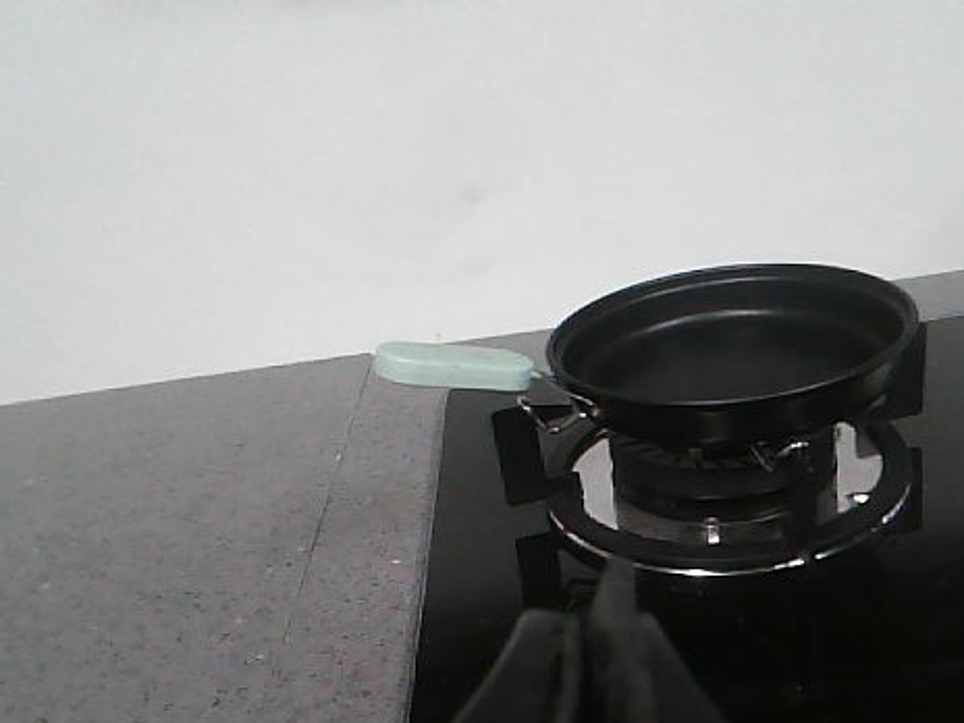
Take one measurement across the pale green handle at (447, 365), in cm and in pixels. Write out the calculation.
Actual size ≈ 6.4 cm
Edges: (374, 361), (534, 371)
Size in pixels = √((534 − 374)² + (371 − 361)²) = 160 px
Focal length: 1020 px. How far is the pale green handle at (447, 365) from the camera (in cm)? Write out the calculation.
Distance from the camera = focal length × actual size ÷ size in pixels = 1020 × 6.4 ÷ 160 = 40.8 cm
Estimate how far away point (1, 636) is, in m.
0.474
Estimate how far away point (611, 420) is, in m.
0.428
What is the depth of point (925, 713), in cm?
35.2
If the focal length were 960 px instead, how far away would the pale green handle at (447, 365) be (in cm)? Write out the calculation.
Distance from the camera = focal length × actual size ÷ size in pixels = 960 × 6.4 ÷ 160 = 38.4 cm
